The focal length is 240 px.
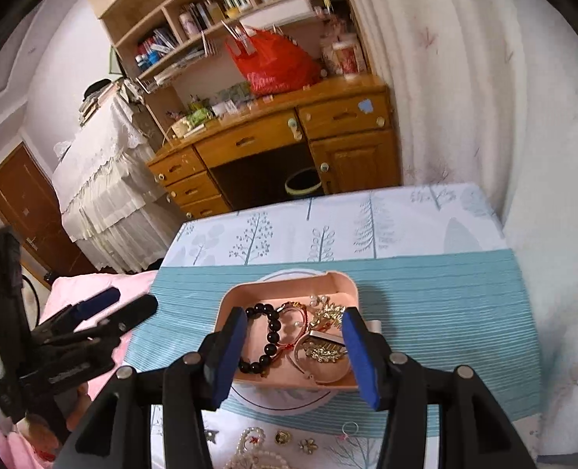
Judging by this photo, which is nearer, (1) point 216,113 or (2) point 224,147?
(2) point 224,147

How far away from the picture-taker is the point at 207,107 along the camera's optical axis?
1.299 meters

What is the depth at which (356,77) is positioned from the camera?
2.709 ft

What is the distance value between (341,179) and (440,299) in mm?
821

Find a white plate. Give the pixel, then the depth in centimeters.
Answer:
(278,404), 22.0 centimeters

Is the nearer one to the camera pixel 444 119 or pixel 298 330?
pixel 298 330

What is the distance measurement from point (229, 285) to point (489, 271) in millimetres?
389

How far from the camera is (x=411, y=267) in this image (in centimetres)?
28.0

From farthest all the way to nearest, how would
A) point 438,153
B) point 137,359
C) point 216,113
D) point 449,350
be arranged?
point 216,113, point 438,153, point 137,359, point 449,350

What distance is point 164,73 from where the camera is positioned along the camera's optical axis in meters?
0.810

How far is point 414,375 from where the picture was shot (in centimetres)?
6.1

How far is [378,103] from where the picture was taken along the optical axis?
28.25 inches

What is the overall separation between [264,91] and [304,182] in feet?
1.810

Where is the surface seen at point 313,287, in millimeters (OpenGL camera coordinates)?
(30, -66, -289)

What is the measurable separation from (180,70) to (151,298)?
1.180 m

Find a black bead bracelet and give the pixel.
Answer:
(272, 332)

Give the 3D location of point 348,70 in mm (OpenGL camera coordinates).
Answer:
(243, 699, -808)

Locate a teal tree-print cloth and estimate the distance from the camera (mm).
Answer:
(429, 305), 237 mm

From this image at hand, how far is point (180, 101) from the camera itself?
1.268 m

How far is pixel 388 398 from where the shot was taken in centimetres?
5.8
